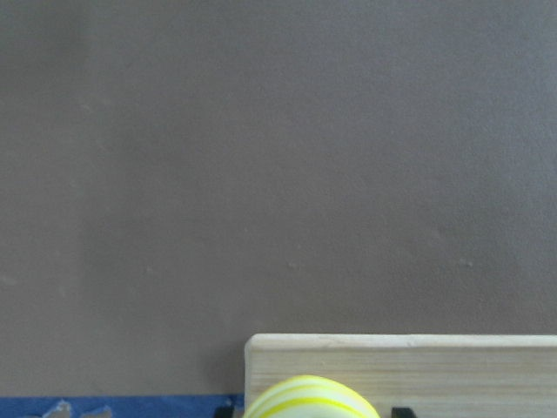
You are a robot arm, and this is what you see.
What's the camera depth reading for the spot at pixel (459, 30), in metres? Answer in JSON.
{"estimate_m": 0.189}
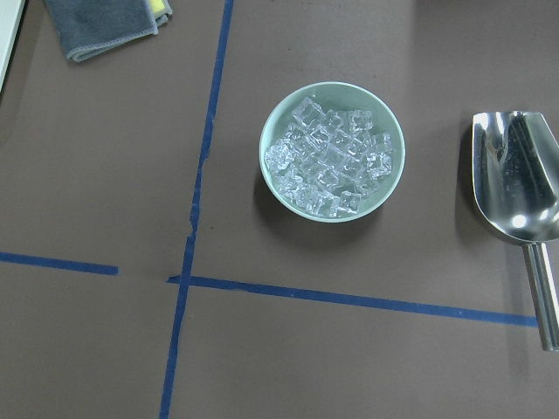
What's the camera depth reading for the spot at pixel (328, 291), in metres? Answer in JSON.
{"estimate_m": 0.415}
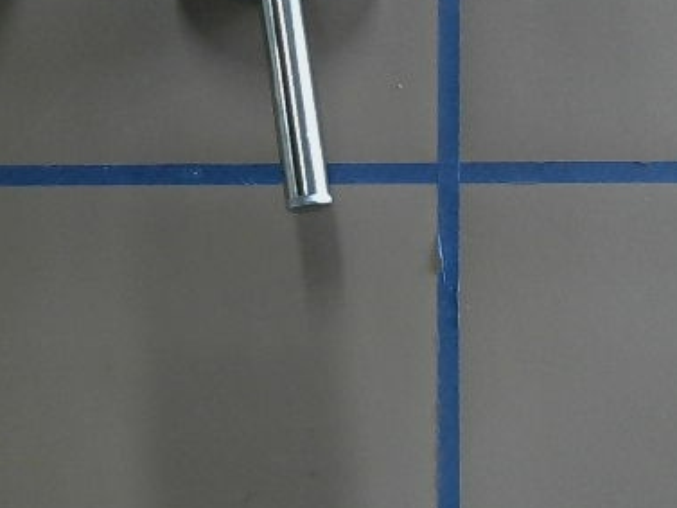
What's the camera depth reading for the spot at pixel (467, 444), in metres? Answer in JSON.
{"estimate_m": 0.384}
